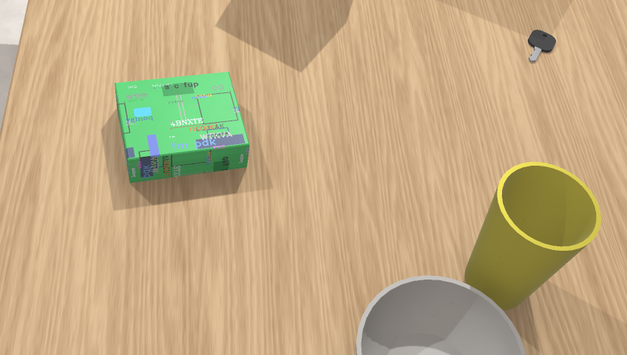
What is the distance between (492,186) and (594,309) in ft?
0.395

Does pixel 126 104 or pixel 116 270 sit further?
pixel 126 104

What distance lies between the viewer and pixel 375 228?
0.566 metres

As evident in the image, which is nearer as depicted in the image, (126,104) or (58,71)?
(126,104)

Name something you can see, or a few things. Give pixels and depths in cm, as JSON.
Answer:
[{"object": "key", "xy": [540, 43], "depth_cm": 71.3}, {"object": "box", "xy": [180, 126], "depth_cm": 55.9}]

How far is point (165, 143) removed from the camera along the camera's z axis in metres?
0.548

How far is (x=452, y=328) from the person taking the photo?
1.692ft

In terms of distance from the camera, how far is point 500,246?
18.97 inches

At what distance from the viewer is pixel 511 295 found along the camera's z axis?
1.697 feet

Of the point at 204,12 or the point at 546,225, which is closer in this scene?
the point at 546,225

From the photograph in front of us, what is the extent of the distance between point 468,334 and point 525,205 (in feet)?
0.315

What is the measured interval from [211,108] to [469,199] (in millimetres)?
210

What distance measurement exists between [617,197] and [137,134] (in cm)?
38.0

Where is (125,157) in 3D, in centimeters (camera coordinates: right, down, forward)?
(-14.0, -1.5, 57.0)

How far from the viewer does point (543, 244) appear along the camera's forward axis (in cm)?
45.7

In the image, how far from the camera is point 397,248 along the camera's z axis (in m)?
0.559

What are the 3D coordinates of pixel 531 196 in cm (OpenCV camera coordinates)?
(14.6, 1.3, 51.5)

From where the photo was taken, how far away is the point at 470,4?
73.5 centimetres
